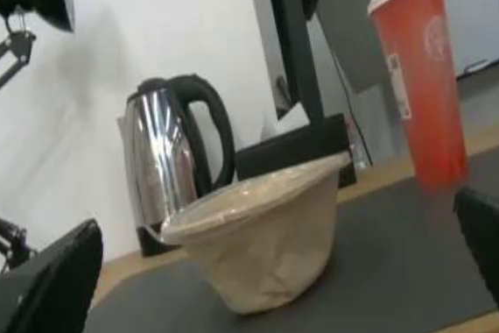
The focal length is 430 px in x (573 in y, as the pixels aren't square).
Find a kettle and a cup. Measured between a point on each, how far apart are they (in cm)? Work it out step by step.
Kettle: pixel (166, 164), depth ≈ 75.7 cm
Cup: pixel (408, 15), depth ≈ 46.4 cm
Offset across the image ≈ 33.5 cm
Depth offset = 75.7 − 46.4 = 29.3 cm
Distance = √(offset across the image² + depth offset²) = √(33.5² + 29.3²) = 44.5 cm
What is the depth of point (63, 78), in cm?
90.7
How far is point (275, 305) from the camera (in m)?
0.32
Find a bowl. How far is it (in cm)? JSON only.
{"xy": [259, 237], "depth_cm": 28.4}
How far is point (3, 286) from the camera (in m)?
0.09
